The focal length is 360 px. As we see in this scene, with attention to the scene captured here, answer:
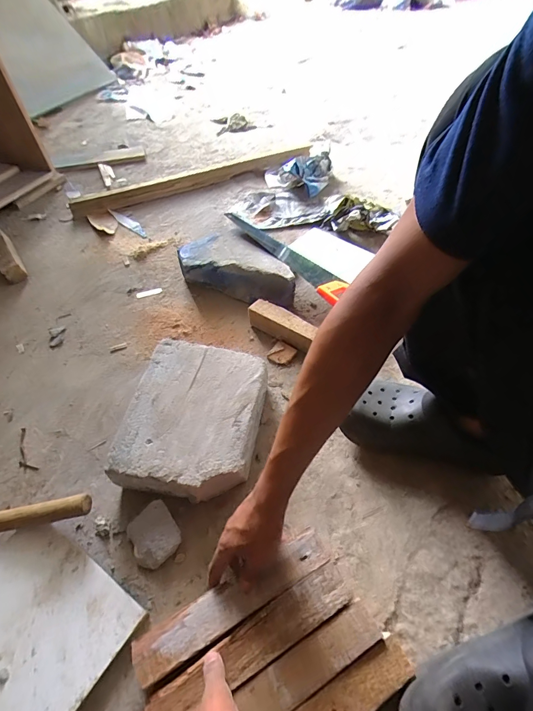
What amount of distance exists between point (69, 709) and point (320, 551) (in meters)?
0.319

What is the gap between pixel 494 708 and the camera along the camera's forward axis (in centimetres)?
34.8

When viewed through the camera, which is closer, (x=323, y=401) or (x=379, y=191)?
(x=323, y=401)

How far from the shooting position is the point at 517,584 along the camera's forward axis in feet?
1.539

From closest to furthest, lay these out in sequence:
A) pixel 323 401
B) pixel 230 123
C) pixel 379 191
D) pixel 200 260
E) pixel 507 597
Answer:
pixel 323 401 → pixel 507 597 → pixel 200 260 → pixel 379 191 → pixel 230 123

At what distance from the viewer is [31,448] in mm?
607

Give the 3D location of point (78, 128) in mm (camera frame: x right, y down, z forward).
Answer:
(-737, -886, 1420)

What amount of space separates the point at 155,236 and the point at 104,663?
884mm

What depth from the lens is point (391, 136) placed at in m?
1.424

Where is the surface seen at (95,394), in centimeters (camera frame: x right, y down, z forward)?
(-31.7, 7.2, 67.2)

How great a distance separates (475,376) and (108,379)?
1.986 ft

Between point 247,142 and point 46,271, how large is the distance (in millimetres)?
939

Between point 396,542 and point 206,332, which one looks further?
point 206,332

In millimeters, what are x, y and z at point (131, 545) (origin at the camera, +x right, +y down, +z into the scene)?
(-187, 262, 502)

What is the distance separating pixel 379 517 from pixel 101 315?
2.205 ft

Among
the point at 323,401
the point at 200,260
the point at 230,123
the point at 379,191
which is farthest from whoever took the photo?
the point at 230,123

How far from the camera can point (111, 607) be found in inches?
17.81

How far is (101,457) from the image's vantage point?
59.5cm

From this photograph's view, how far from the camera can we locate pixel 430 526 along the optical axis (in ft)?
1.687

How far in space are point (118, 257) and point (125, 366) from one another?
36.0 cm

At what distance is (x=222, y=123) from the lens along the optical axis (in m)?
1.462

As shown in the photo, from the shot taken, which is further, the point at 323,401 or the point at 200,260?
the point at 200,260

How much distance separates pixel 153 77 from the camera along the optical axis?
2071 mm
